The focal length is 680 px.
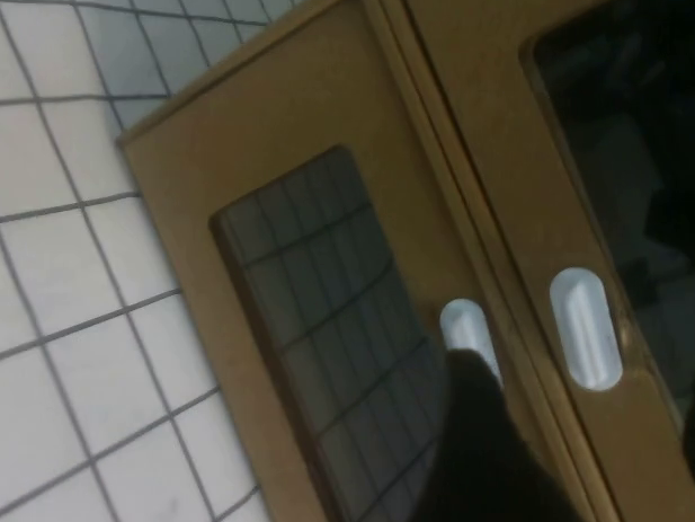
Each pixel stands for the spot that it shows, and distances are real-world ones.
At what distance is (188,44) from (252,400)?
214 millimetres

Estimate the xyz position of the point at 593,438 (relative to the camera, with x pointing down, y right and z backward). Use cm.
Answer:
(5.8, 8.1, -22.7)

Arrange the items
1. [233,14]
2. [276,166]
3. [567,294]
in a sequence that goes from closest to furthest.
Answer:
[567,294]
[276,166]
[233,14]

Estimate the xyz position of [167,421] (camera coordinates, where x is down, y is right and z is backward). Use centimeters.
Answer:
(6.8, -7.6, -28.6)

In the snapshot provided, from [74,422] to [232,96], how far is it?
0.461 feet

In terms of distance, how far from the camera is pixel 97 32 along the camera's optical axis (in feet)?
1.115

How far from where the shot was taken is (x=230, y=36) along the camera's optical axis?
430 millimetres

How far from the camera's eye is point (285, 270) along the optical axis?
0.926 ft

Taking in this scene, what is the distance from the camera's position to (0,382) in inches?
9.33

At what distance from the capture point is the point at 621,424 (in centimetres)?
22.3

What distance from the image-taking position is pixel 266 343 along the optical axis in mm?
293

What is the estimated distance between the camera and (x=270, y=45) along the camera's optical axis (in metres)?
0.264

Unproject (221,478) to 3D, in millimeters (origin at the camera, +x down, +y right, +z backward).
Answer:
(95, -55, -297)

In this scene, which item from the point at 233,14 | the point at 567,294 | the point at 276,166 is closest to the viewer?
the point at 567,294

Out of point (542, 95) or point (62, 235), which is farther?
point (62, 235)

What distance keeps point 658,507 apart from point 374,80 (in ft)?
0.565

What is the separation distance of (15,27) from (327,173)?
0.160 meters

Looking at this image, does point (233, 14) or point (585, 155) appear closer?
point (585, 155)

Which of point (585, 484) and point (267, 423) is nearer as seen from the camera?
point (585, 484)

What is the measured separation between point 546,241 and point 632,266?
0.090ft

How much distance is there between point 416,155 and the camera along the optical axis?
0.243 meters

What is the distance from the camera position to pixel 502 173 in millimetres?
230

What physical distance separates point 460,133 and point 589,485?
126mm
